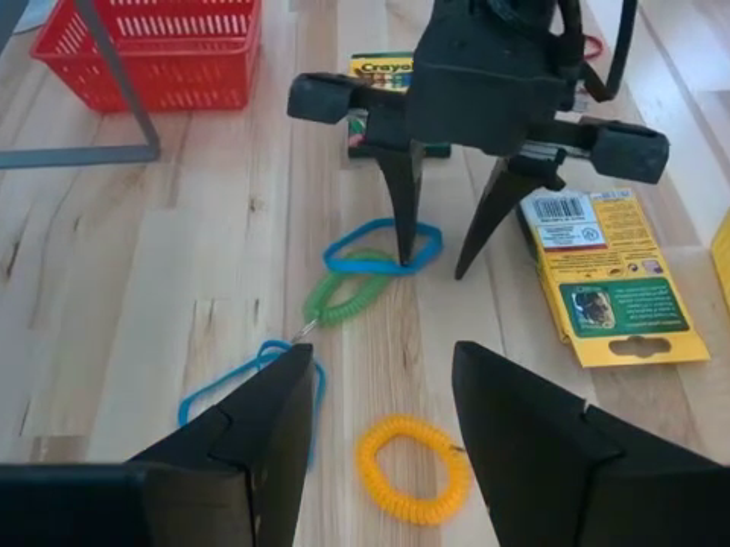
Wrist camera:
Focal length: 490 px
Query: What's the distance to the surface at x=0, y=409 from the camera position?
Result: 254 mm
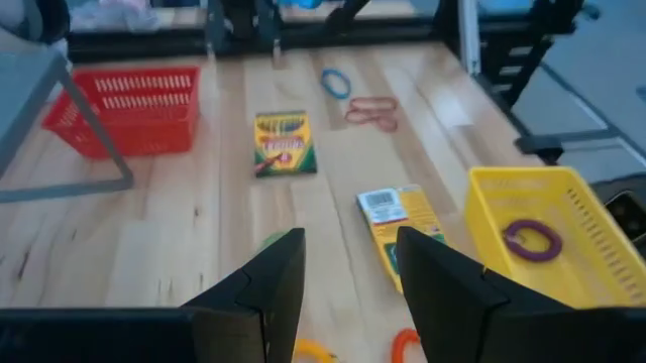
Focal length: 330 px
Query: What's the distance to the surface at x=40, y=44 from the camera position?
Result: 405 mm
